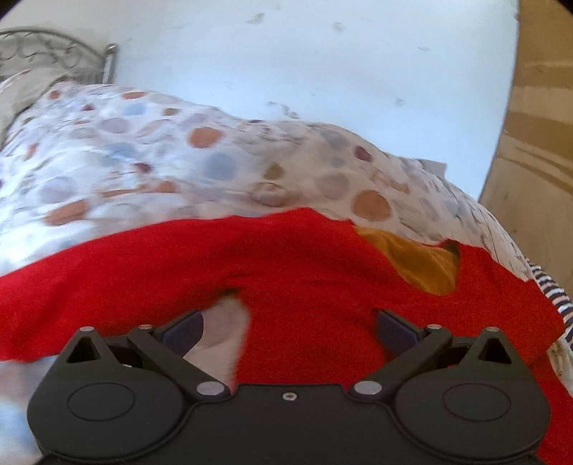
Q: For this image, is the surface at (169, 224) less than 20 cm away from the camera?
A: no
Q: For this image, is the surface at (469, 252) less than 10 cm away from the camera?
A: no
Q: For this image, is the surface at (441, 262) less than 20 cm away from the camera?
A: no
